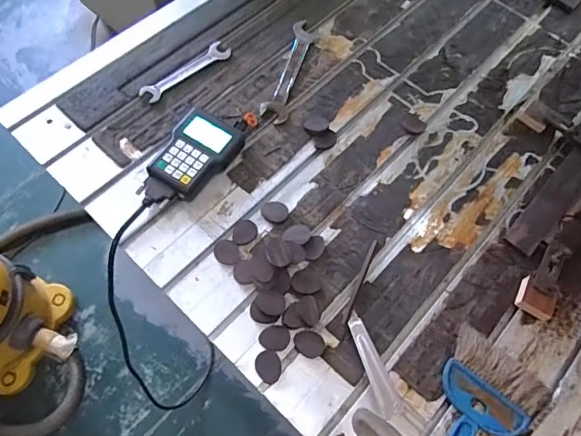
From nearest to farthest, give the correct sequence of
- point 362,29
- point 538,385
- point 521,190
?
point 538,385 → point 521,190 → point 362,29

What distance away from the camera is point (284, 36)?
900mm

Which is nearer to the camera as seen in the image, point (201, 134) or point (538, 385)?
point (538, 385)

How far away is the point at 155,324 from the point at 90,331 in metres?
0.189

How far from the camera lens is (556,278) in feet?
2.295

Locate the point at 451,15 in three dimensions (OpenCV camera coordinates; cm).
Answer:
(34.1, -43.0, 96.1)

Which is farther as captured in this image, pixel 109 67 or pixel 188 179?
pixel 109 67

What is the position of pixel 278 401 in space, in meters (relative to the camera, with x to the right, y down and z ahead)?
(-0.016, 0.252, 0.615)

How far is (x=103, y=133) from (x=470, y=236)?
645 mm

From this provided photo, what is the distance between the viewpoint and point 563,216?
0.758 meters

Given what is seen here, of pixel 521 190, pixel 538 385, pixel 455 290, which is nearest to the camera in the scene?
pixel 538 385

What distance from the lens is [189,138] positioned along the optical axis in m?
0.734

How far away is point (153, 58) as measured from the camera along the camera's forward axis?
33.19 inches

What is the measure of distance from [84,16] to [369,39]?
4.856 ft

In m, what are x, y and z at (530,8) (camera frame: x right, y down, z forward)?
(0.521, -0.455, 0.987)

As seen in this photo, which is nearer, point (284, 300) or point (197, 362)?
point (284, 300)

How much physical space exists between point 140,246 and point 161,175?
4.59 inches

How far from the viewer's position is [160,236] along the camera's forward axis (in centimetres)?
69.4

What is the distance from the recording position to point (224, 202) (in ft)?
2.404

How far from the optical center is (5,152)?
1.577 m

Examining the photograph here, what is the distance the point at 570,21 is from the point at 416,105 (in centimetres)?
44.3

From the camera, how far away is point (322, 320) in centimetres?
66.1

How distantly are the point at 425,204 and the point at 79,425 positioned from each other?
1.121 metres
